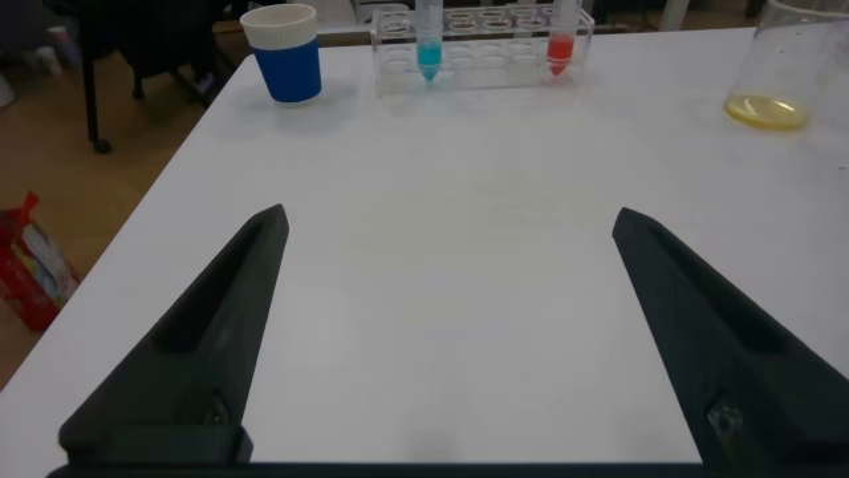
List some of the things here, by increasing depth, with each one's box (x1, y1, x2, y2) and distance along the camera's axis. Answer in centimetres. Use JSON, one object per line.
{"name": "glass beaker", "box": [723, 0, 849, 130], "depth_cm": 37.9}
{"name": "blue and white paper cup", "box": [240, 4, 321, 106], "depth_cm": 42.3}
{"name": "tube with red liquid", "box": [547, 0, 580, 77], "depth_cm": 47.2}
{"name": "tube with blue liquid", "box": [415, 0, 443, 82], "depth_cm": 47.6}
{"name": "clear plastic tube rack", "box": [371, 0, 594, 96], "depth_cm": 55.2}
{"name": "red plastic bag", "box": [0, 193, 80, 331], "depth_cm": 104.1}

